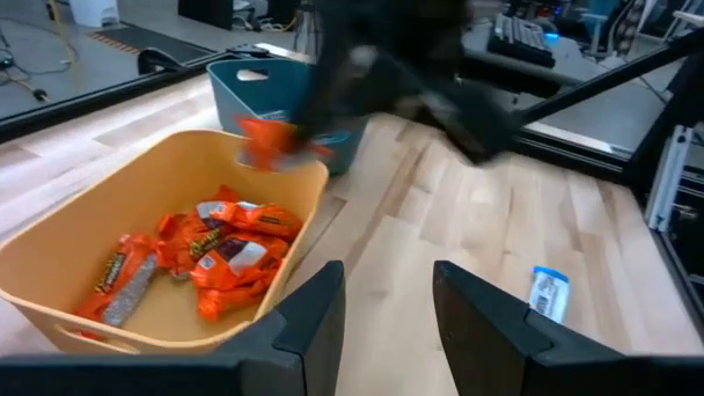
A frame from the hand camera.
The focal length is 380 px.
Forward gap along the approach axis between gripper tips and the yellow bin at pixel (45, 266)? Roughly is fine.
101 millimeters

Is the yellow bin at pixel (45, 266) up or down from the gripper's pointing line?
down

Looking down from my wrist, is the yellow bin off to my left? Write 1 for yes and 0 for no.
1

